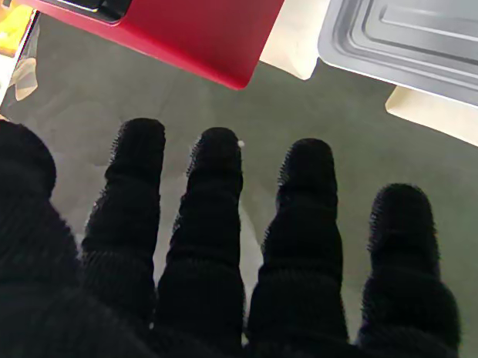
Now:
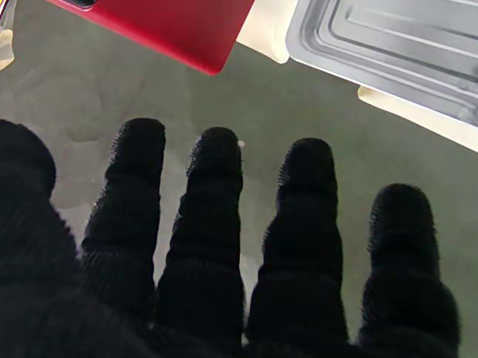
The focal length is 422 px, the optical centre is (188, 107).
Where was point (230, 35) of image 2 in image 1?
[255, 49]
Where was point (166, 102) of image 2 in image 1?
[186, 122]
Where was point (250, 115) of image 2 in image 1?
[273, 133]
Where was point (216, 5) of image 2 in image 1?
[240, 18]
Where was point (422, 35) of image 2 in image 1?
[462, 31]
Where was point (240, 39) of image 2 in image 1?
[263, 55]
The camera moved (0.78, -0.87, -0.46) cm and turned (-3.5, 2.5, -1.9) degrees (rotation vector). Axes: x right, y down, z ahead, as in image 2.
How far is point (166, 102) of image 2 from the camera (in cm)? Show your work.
Match in image 1: (186, 122)
Lens distortion: small
Without the rotation = (186, 122) rotated by (3.5, -2.5, 1.9) degrees = (168, 96)
Disparity in y = 96 − 102 = -6 px, too small to triangulate
Depth ≈ 75.3 cm
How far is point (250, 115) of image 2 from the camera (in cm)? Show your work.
Match in image 1: (273, 133)
Lens distortion: small
Without the rotation = (273, 133) rotated by (3.5, -2.5, 1.9) degrees = (253, 110)
Disparity in y = 110 − 115 = -5 px, too small to triangulate
Depth ≈ 67.5 cm
